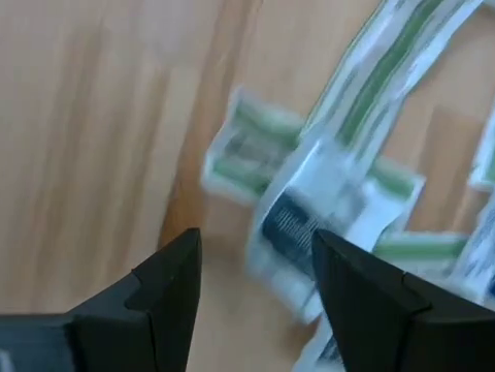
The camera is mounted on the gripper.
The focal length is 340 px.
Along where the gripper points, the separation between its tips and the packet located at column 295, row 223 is 0.6 cm.
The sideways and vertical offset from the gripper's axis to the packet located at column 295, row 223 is 1.2 cm right and 0.6 cm up.
